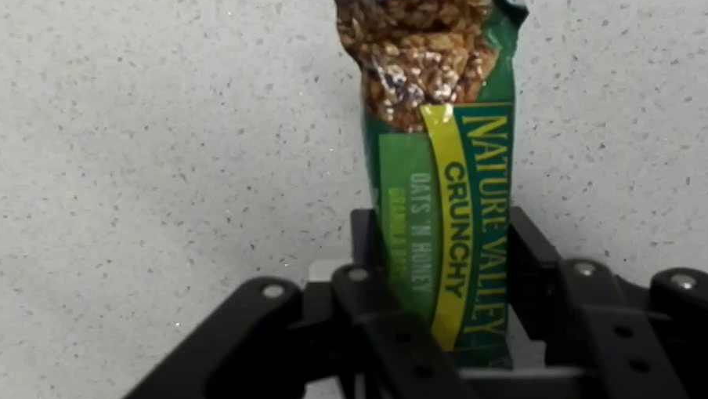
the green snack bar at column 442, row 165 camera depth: 6 inches
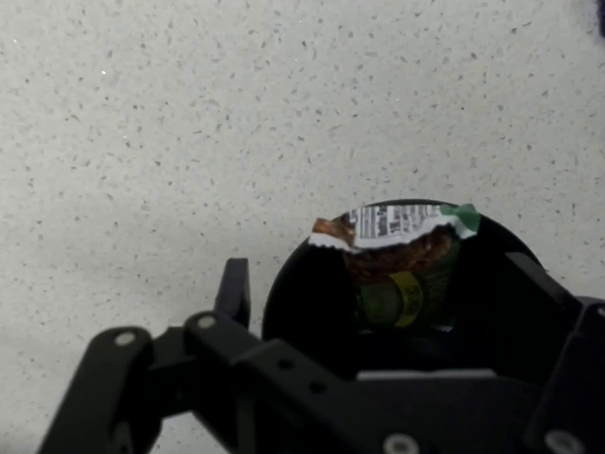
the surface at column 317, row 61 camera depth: 9 inches
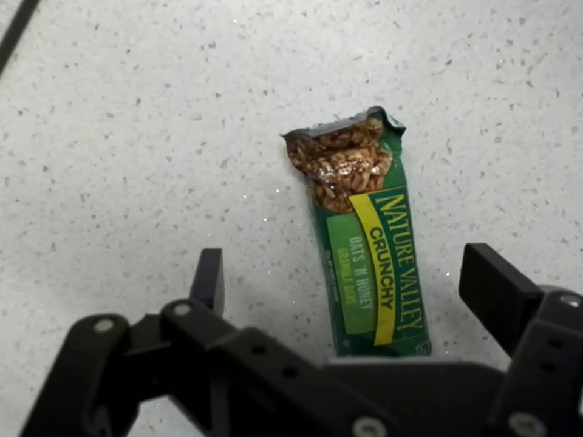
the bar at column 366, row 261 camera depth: 8 inches
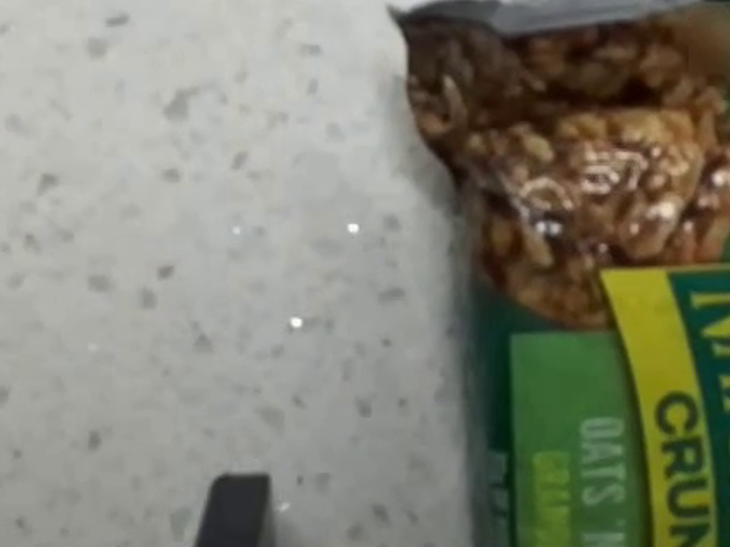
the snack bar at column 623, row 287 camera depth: 6 inches
